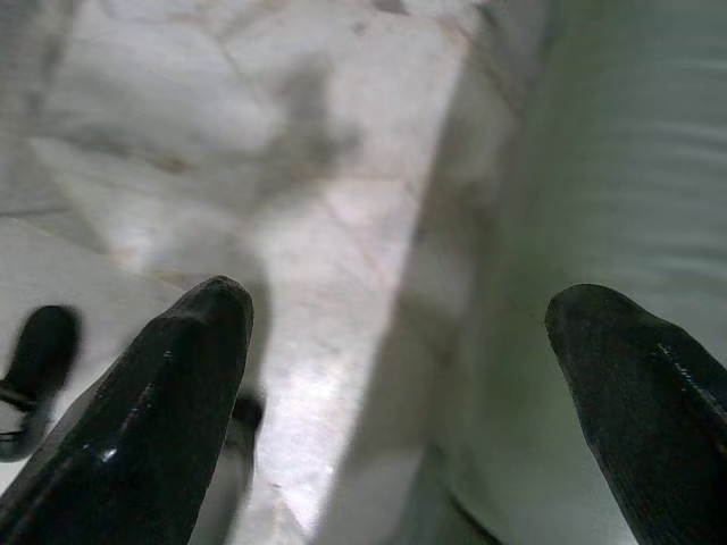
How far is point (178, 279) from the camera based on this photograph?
2.174 feet

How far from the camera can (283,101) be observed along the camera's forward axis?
717 mm

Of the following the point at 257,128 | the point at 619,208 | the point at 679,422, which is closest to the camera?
the point at 679,422

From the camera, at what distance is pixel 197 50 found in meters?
0.70

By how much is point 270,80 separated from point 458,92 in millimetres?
317

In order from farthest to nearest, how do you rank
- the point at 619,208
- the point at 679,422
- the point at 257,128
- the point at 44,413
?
1. the point at 257,128
2. the point at 44,413
3. the point at 619,208
4. the point at 679,422

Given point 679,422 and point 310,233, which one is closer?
point 679,422

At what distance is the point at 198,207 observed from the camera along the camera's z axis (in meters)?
0.68

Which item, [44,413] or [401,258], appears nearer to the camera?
[44,413]

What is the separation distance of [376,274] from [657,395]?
651 millimetres

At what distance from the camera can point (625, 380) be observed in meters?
0.07

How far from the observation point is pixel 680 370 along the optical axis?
0.07 m

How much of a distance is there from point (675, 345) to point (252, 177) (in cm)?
67.8

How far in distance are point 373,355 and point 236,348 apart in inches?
24.72

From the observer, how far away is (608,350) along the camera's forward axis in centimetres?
8.1

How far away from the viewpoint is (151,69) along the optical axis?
689 mm

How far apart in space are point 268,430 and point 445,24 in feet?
2.39

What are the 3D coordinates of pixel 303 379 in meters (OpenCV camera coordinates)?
(-0.090, 0.162, 0.680)

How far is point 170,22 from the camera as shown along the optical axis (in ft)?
2.30

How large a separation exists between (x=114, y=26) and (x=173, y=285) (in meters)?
0.40

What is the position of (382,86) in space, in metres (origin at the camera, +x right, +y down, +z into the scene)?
(0.028, -0.299, 0.757)

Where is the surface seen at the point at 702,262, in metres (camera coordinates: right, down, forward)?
(0.204, -0.004, 0.279)
